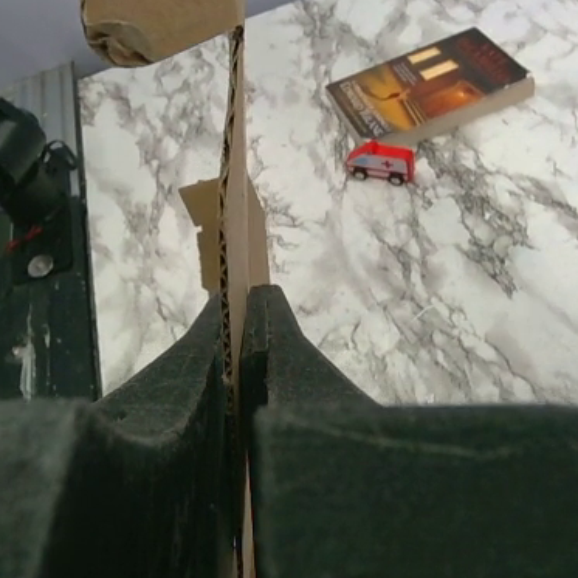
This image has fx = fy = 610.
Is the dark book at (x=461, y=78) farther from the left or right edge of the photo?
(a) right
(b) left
(b)
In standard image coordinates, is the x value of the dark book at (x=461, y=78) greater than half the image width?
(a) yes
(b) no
(a)
